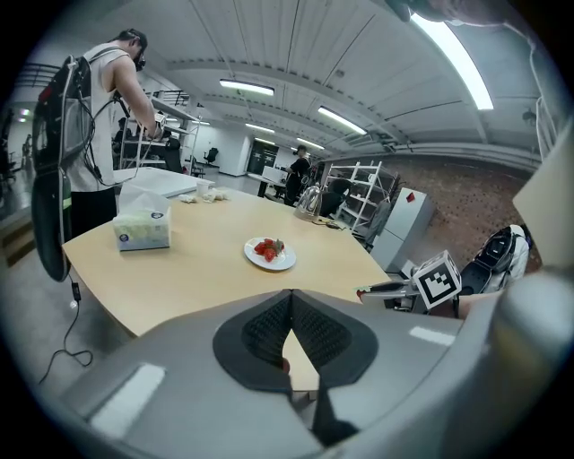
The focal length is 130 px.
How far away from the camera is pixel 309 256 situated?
44.4 cm

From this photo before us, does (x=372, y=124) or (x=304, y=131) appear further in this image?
(x=304, y=131)

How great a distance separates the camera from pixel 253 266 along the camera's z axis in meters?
0.319

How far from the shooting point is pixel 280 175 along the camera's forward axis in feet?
8.044

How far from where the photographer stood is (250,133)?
4.643 metres

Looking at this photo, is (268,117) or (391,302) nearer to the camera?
(391,302)

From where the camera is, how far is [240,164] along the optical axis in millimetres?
4977

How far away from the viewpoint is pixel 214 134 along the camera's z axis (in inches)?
182.30

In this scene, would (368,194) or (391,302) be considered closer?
(391,302)

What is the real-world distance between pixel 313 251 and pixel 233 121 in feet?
19.717

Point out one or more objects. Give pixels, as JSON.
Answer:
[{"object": "person", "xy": [99, 116]}]

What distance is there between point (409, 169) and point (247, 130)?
18.389 feet

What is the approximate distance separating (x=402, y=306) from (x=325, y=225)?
26.61 inches

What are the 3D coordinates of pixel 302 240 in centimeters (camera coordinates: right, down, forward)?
(5.4, 6.0, 54.1)

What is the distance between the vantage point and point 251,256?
335 millimetres

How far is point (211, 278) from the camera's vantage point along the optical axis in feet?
0.798

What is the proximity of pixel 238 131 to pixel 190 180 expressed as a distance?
216.40 inches

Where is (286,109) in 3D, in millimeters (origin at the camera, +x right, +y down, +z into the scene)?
(-82, -3397, 3224)
